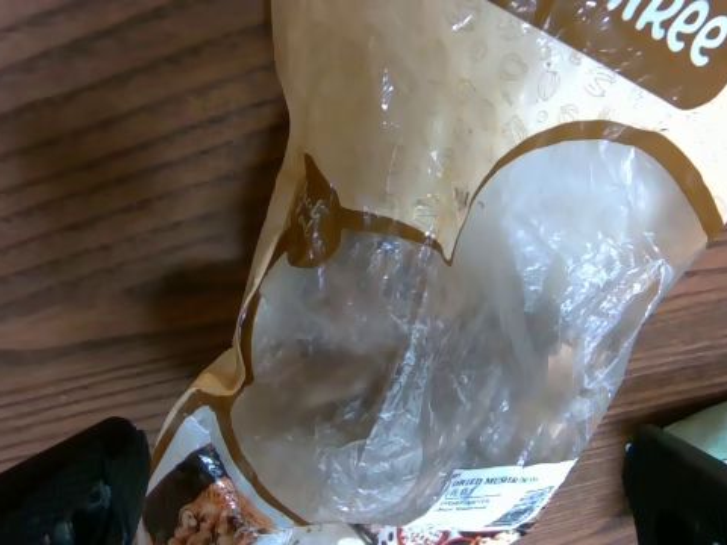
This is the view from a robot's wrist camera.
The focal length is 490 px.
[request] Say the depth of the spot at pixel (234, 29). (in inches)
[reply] 4.4 inches
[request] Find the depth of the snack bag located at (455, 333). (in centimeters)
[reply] 11.1 centimeters
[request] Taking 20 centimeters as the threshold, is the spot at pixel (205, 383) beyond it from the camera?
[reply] No
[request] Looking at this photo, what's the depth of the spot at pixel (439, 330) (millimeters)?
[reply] 108 millimeters
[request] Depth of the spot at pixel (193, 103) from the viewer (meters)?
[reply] 0.116 meters
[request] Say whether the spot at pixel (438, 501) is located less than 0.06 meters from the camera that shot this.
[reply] No
